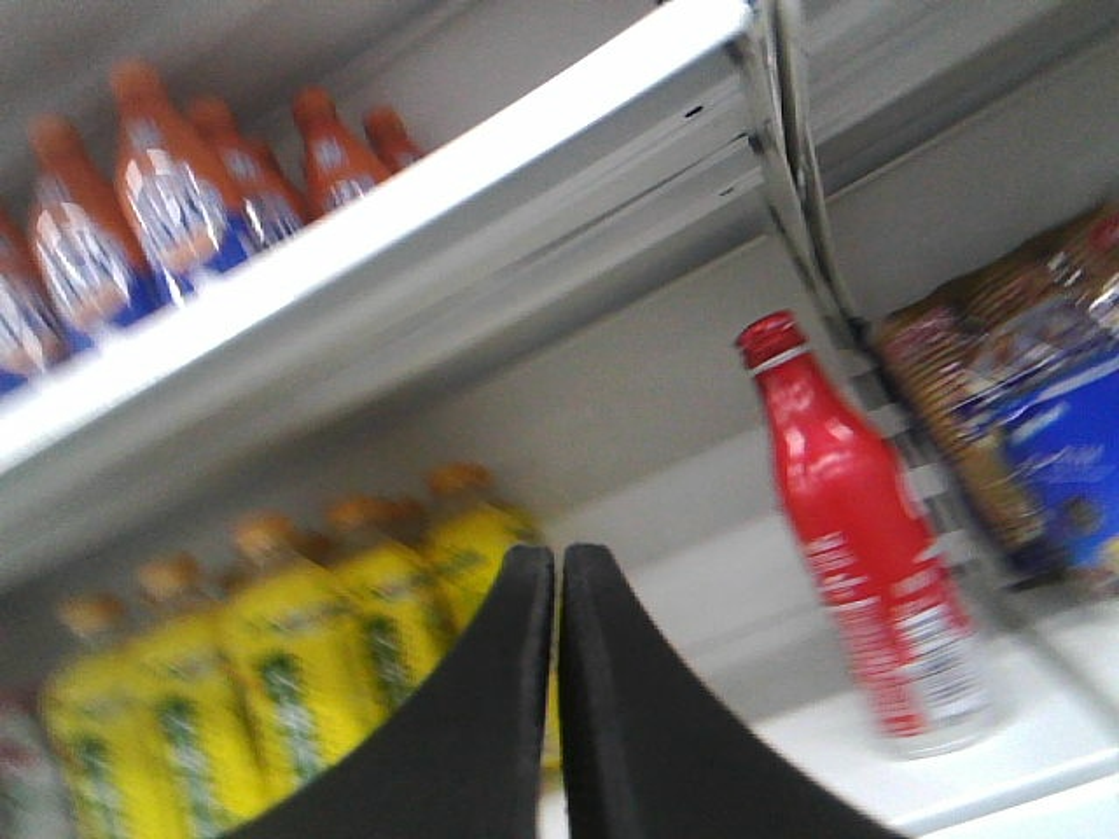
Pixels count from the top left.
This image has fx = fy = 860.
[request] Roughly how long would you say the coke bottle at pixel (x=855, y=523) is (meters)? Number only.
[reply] 0.180
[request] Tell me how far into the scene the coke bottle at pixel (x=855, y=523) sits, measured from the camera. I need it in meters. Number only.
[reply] 0.361
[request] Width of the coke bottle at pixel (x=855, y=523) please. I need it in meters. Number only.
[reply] 0.051
